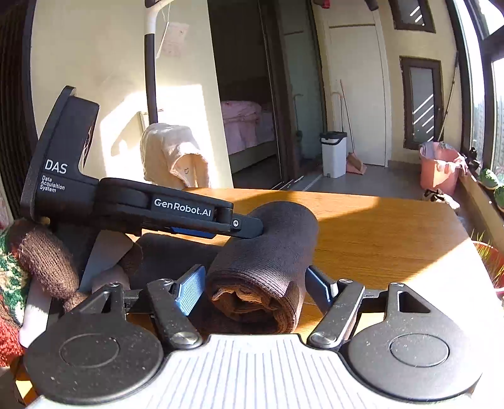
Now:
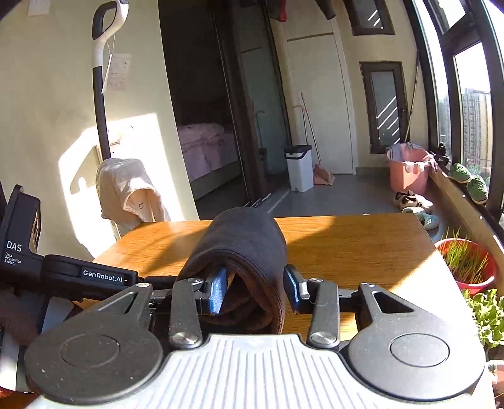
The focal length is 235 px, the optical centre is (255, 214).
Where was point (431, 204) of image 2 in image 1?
[458, 206]
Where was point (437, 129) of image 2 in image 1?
[470, 133]
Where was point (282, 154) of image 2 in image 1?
[317, 138]
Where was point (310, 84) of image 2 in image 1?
[349, 73]
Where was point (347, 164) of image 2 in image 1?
[380, 156]
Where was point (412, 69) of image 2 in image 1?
[450, 69]
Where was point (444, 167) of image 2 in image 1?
[474, 171]
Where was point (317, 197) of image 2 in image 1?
[348, 185]
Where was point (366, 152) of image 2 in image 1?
[399, 146]
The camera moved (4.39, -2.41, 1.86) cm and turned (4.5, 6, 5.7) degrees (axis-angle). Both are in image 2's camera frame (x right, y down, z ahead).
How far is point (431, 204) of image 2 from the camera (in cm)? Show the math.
Match in image 1: (458, 206)
Lens distortion: too large to triangulate
Depth ≈ 124.7 cm
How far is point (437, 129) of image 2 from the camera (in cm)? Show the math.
Match in image 1: (470, 133)
Lens distortion: too large to triangulate
Depth ≈ 160.5 cm
